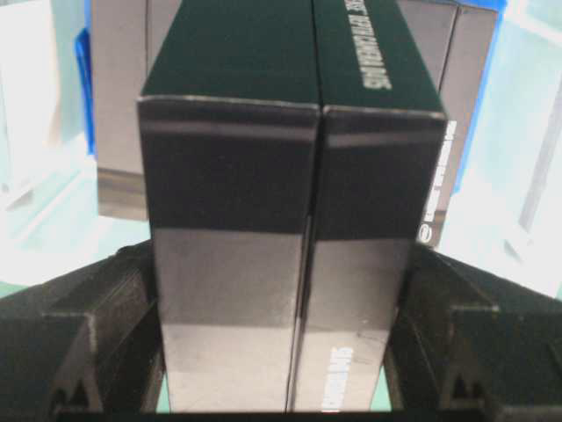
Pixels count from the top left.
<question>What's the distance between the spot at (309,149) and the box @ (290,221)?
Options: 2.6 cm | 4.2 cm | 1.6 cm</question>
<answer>1.6 cm</answer>
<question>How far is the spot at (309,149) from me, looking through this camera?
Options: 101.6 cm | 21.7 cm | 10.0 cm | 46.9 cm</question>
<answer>10.0 cm</answer>
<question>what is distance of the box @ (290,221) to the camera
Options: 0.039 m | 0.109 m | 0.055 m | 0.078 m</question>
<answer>0.109 m</answer>
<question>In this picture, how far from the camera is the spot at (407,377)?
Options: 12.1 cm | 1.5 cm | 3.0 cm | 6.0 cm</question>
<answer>12.1 cm</answer>
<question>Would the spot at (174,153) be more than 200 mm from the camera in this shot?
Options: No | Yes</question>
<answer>No</answer>
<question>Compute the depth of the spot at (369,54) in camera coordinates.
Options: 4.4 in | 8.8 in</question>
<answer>4.4 in</answer>
